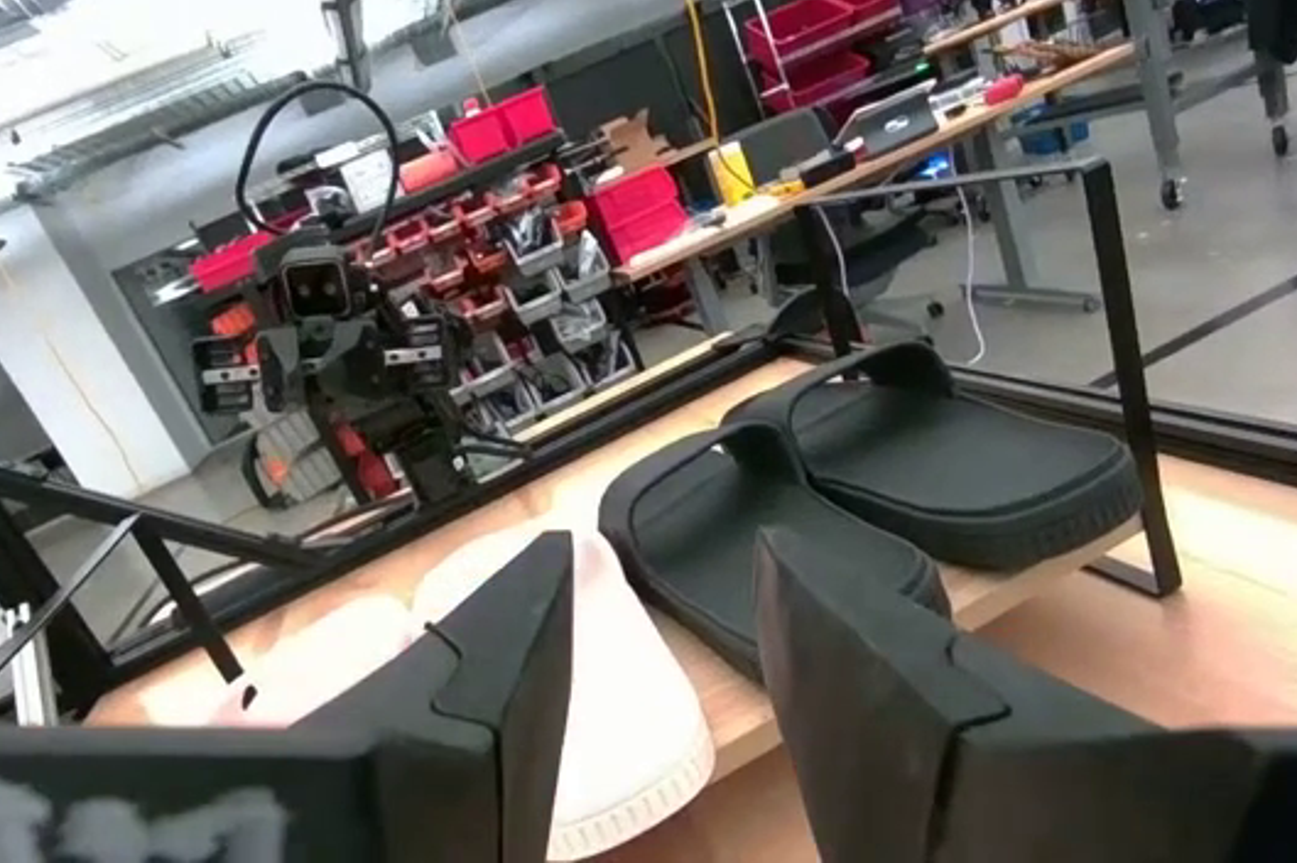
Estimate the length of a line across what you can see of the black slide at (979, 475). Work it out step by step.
Physical size ≈ 14.7 cm
Endpoints: (791, 383), (1102, 536)
Apparent size = √((1102 − 791)² + (536 − 383)²) = 347 px
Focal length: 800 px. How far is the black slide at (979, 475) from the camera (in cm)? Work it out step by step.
Depth = focal length × physical size / apparent size = 800 × 14.7 / 347 = 33.9 cm
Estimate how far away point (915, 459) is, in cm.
36.1
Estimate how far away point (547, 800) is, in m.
0.082
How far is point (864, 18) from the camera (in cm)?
517.3
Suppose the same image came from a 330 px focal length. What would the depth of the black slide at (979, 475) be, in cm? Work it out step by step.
Depth = focal length × physical size / apparent size = 330 × 14.7 / 347 = 14.0 cm
